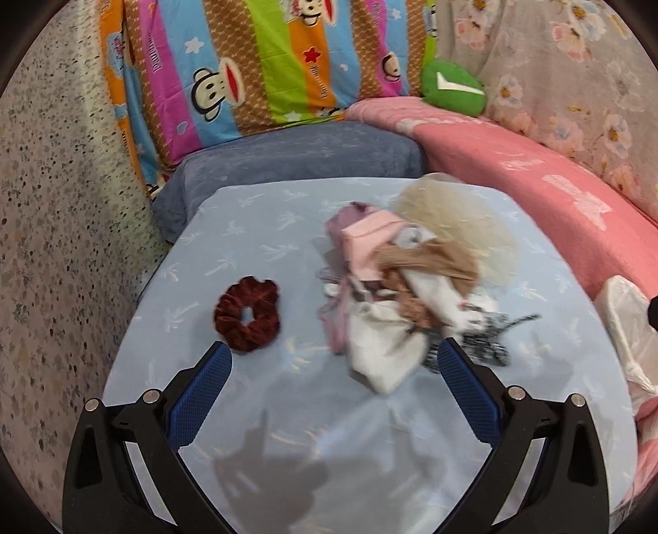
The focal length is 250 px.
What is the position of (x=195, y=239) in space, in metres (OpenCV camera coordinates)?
(-0.231, -0.048, 0.371)

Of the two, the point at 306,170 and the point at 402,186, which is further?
the point at 306,170

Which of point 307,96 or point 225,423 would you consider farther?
point 307,96

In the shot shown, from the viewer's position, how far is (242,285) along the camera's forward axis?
0.262 m

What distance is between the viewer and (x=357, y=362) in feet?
0.654

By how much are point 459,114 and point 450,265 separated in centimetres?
108.7

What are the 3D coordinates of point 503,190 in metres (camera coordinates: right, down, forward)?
(0.418, -0.193, 0.501)

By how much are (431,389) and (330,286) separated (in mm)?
149

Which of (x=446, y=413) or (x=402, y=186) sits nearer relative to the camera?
(x=446, y=413)

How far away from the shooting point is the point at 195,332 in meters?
0.246

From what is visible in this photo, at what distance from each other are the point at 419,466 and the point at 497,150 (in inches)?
29.93

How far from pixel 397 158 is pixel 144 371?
0.789m

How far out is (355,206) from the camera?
281mm

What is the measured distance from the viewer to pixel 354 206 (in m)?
0.282

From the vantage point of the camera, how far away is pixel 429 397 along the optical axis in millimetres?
190

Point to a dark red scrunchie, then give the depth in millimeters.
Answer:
[247,314], 261 millimeters

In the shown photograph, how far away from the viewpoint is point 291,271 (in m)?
0.308

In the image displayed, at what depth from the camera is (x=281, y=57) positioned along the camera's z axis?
61.4cm
